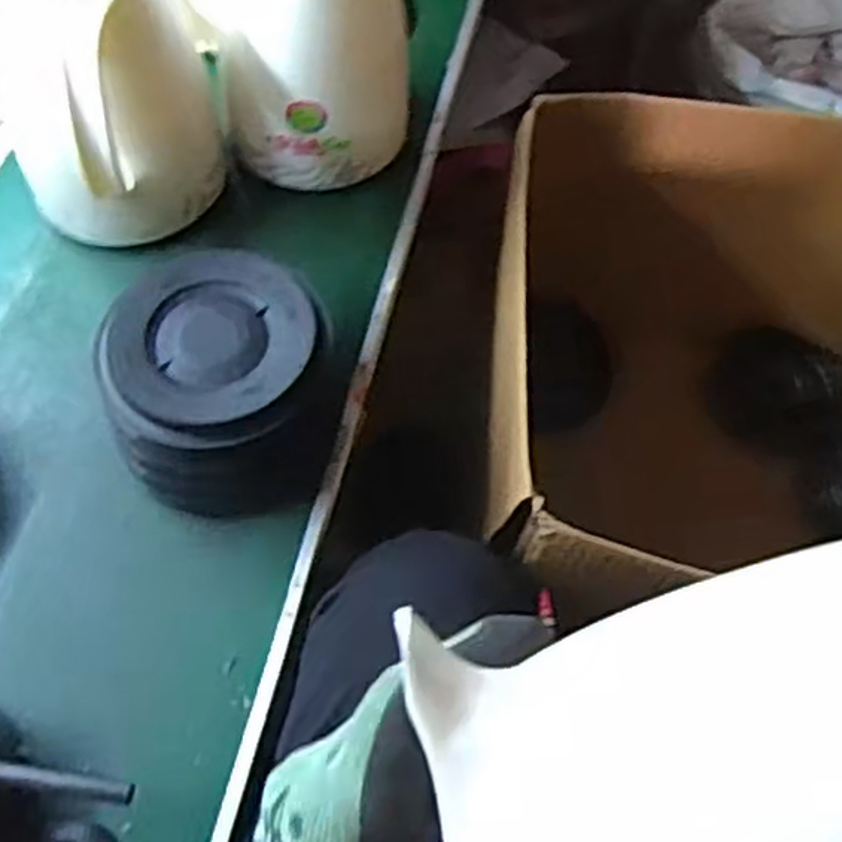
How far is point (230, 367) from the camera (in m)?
0.53
